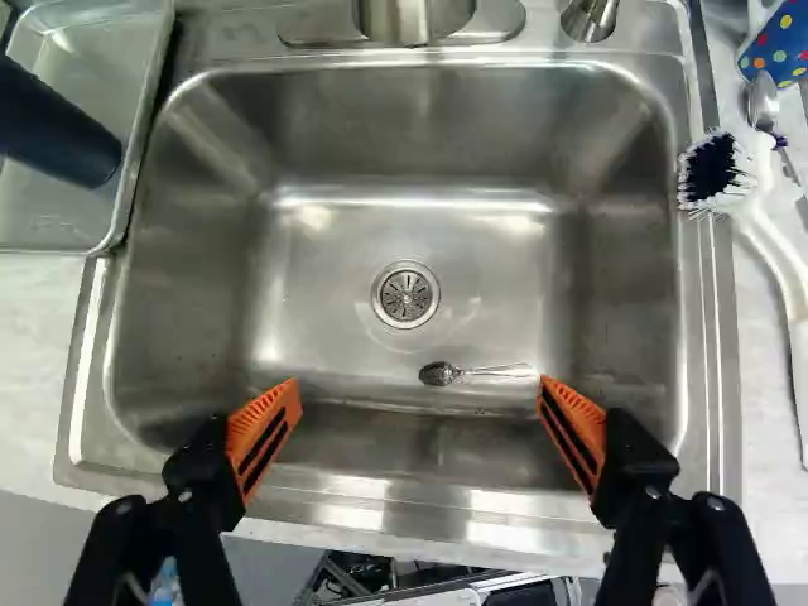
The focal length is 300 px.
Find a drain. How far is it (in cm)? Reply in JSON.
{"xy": [405, 296], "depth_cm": 47.4}
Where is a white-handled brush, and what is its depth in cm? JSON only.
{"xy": [730, 182], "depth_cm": 22.3}
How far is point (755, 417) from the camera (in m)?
0.239
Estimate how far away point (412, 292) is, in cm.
47.5
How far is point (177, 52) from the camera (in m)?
0.334
